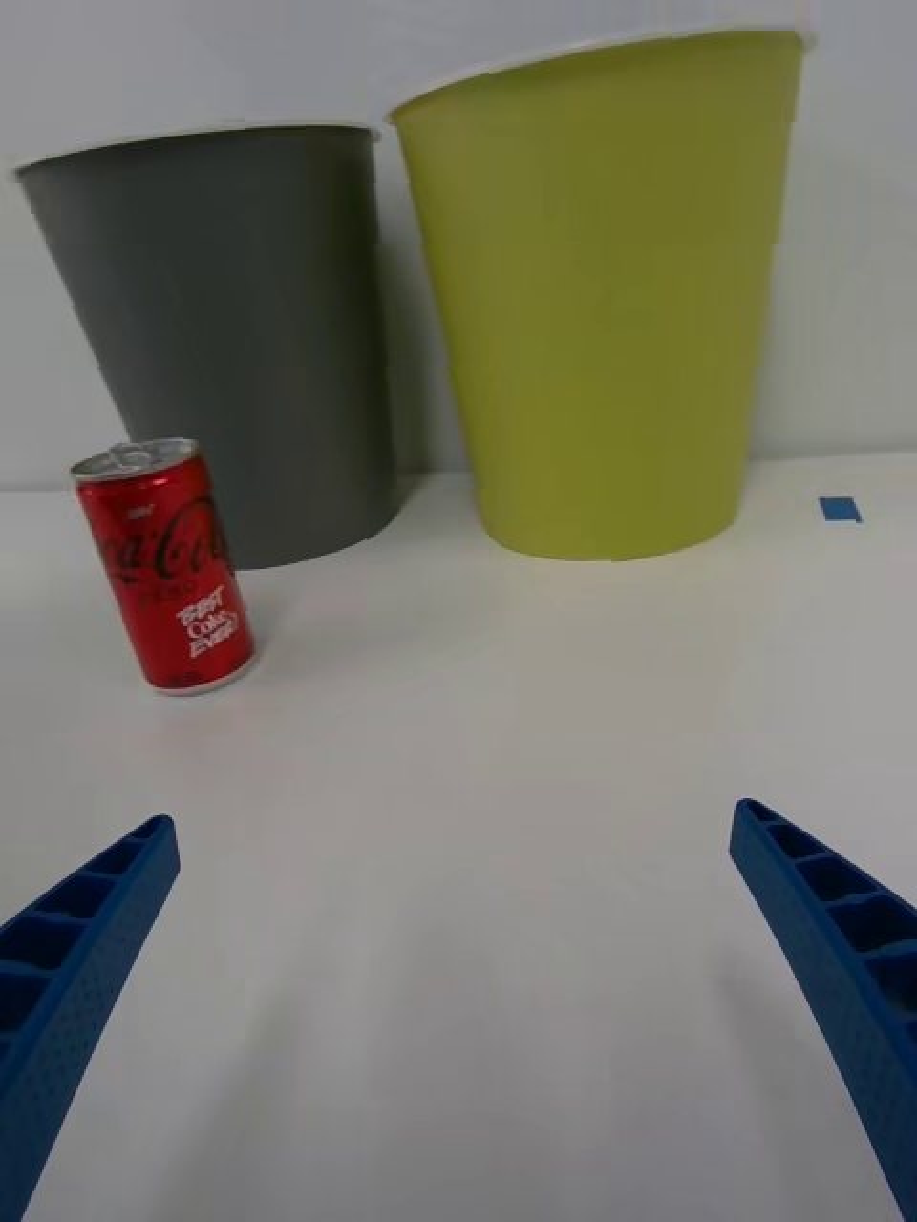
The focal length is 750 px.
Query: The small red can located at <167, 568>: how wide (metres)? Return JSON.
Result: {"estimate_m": 0.049}
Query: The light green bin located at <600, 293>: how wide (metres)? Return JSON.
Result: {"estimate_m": 0.167}
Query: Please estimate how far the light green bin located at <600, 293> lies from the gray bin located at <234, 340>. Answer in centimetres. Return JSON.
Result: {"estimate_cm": 19.1}
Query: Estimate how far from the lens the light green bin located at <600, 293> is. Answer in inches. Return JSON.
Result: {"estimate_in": 13.3}
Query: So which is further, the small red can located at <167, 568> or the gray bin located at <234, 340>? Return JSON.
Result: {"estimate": "gray bin"}
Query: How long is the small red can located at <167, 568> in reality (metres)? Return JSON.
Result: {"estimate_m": 0.111}
